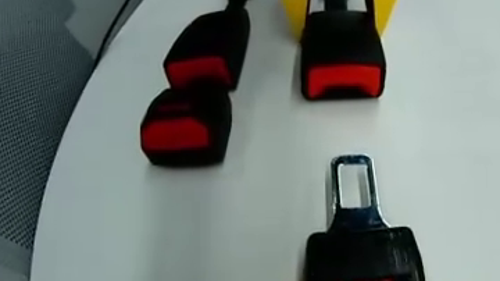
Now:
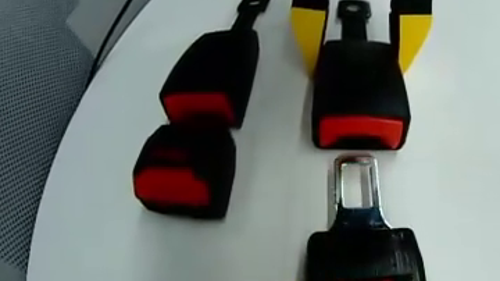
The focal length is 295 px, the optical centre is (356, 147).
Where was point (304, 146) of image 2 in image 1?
[295, 102]
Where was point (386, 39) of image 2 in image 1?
[363, 8]
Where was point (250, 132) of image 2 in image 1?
[245, 93]
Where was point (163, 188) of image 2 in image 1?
[167, 137]
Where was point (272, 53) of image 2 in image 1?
[262, 29]
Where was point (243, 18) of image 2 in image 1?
[234, 4]
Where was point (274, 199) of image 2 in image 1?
[267, 146]
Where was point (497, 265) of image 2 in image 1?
[479, 198]
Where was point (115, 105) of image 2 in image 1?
[119, 84]
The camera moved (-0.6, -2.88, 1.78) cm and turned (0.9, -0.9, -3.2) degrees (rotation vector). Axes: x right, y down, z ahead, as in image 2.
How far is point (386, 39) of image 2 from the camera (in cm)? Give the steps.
Same point in image 1: (363, 8)
Lens distortion: too large to triangulate
Depth ≈ 22.7 cm
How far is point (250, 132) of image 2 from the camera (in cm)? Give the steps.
Same point in image 1: (245, 93)
Lens distortion: too large to triangulate
Depth ≈ 17.2 cm
